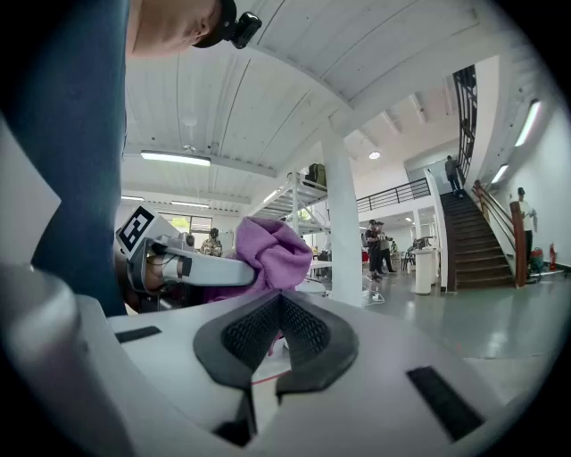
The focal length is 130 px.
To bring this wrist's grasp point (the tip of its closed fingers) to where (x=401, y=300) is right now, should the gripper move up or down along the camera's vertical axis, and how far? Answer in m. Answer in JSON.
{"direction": "down", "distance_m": 1.135}

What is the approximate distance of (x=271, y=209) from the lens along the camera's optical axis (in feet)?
7.192

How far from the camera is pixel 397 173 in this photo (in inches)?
198.36

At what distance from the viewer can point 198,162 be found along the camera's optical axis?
184.7 cm

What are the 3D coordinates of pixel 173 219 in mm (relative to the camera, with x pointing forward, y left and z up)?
(4789, 4745, 304)

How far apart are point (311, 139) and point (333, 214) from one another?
128.4cm

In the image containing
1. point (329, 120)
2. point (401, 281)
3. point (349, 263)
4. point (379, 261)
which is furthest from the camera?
point (379, 261)

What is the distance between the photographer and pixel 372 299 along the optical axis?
1.855 m

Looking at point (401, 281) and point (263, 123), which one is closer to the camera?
point (263, 123)

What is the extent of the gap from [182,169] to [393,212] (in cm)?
786.8

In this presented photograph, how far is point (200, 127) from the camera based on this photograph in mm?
1516

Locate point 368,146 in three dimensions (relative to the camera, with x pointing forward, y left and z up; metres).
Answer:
(5.371, -4.038, 3.858)

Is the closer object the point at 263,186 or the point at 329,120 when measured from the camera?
the point at 329,120

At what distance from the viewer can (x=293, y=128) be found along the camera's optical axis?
171.9 centimetres

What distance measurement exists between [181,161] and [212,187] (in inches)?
71.92

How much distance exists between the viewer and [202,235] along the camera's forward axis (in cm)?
525.7

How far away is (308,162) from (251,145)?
1021 mm

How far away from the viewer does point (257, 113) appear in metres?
1.453

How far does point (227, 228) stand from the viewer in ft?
18.197

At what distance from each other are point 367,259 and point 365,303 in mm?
2761

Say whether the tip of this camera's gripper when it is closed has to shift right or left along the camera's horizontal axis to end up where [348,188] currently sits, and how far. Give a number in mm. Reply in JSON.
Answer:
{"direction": "right", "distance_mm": 693}

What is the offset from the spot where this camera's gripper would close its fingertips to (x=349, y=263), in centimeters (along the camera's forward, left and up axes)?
(112.1, -64.2, -31.7)

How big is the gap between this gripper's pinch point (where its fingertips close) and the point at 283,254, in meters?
0.050

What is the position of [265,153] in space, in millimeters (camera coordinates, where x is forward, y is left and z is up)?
(2263, 352, 1333)

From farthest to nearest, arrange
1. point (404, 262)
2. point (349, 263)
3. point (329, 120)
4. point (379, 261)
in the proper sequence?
point (404, 262), point (379, 261), point (329, 120), point (349, 263)

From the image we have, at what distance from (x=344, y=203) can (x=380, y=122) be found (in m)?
5.654

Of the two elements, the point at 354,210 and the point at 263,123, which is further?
the point at 263,123
